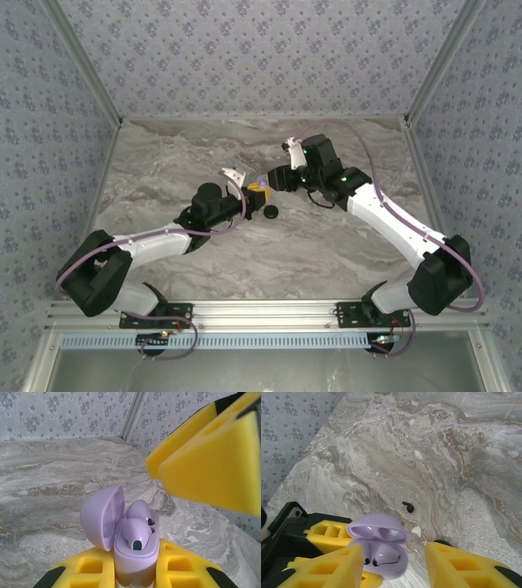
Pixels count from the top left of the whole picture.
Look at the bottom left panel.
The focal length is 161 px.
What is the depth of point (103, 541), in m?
0.066
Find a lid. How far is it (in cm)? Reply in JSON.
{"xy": [102, 518], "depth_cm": 6.4}
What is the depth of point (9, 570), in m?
0.217
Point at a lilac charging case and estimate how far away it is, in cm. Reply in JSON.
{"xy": [122, 555], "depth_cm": 6.4}
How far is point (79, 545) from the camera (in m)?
0.282
